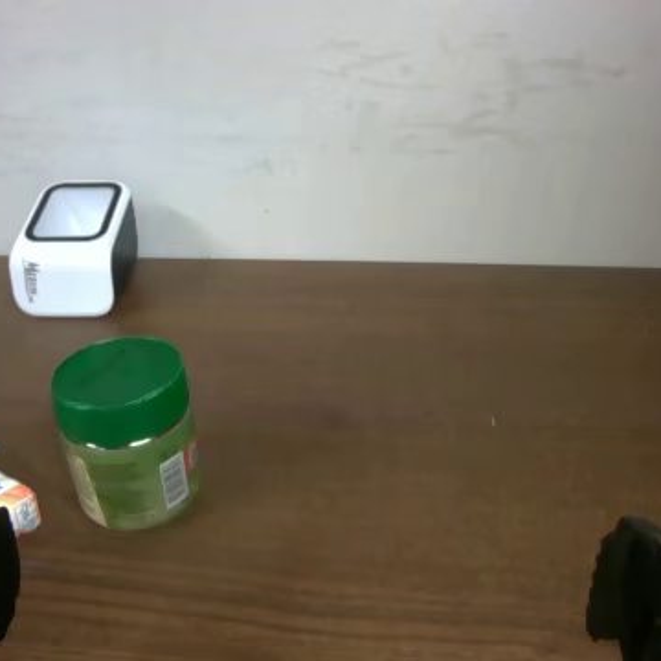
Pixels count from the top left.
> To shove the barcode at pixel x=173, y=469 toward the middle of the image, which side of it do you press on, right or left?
left
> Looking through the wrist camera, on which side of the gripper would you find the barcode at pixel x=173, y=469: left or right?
left
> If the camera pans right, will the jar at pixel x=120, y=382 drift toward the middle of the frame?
no
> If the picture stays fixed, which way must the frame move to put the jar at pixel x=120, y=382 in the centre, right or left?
left
